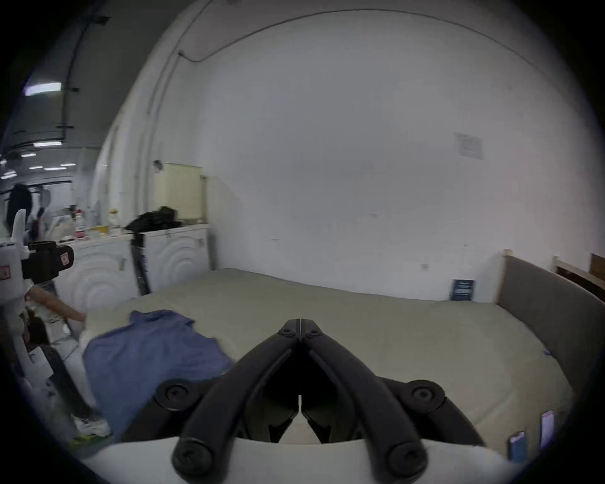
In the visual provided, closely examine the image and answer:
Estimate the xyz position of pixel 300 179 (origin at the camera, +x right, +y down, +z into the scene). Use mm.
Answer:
(-16, -407, 1112)

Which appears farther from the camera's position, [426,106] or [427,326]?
[426,106]

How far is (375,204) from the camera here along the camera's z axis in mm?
974

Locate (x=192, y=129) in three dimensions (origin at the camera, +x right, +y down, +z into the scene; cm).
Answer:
(-116.3, -119.3, 140.2)

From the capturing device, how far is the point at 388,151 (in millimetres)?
898

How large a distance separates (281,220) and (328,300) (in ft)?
2.002

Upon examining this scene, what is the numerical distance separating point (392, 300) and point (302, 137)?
115.3cm

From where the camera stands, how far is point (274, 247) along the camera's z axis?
125.3 cm

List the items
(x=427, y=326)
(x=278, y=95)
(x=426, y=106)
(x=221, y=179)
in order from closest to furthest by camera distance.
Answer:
(x=427, y=326) < (x=426, y=106) < (x=278, y=95) < (x=221, y=179)

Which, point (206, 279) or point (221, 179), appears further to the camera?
point (221, 179)

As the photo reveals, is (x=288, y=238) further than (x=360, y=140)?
Yes

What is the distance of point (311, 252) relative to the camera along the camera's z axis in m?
1.155

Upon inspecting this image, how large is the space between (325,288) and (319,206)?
511 mm

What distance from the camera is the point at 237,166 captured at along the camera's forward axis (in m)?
1.275

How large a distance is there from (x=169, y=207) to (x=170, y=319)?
845 mm

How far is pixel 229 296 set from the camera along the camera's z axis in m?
0.878

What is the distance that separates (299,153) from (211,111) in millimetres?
1135

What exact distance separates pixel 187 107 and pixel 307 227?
2.011m

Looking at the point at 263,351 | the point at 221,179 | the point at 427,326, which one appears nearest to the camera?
the point at 263,351

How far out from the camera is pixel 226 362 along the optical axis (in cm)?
42.7

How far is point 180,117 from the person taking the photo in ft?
4.687

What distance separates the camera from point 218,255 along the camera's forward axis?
1.473 meters

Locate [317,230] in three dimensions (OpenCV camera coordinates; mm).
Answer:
(95, -75, 1119)
